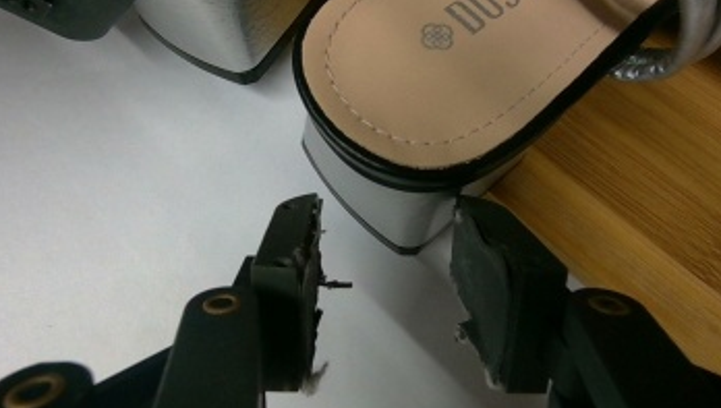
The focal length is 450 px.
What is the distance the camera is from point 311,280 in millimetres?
84

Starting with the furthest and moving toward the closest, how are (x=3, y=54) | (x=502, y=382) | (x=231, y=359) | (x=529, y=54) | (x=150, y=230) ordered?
1. (x=3, y=54)
2. (x=150, y=230)
3. (x=529, y=54)
4. (x=502, y=382)
5. (x=231, y=359)

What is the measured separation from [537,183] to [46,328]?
168mm

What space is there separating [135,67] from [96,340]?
10.0cm

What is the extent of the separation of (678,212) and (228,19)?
14.5cm

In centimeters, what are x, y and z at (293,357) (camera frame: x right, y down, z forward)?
(-1.2, 2.6, 7.7)

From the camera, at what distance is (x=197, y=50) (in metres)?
0.144

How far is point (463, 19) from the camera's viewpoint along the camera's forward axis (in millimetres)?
105

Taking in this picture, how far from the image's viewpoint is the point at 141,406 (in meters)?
0.061

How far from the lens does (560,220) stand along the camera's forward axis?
0.449 ft

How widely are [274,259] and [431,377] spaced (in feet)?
0.273

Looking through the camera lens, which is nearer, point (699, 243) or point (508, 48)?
point (508, 48)

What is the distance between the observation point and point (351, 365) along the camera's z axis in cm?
13.8

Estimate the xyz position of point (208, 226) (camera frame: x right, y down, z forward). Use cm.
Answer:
(-5.2, 0.8, 15.2)

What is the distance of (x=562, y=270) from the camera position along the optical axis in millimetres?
74

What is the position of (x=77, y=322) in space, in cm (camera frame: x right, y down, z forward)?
(-9.5, 4.0, 14.7)

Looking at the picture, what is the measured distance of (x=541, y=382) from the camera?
0.080 meters

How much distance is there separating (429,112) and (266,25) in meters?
0.075

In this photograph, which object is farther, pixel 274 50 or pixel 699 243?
pixel 274 50

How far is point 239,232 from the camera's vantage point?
0.493ft

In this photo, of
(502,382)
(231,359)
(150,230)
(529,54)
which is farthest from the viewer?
(150,230)

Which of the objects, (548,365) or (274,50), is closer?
(548,365)

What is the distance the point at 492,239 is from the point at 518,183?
0.206 feet
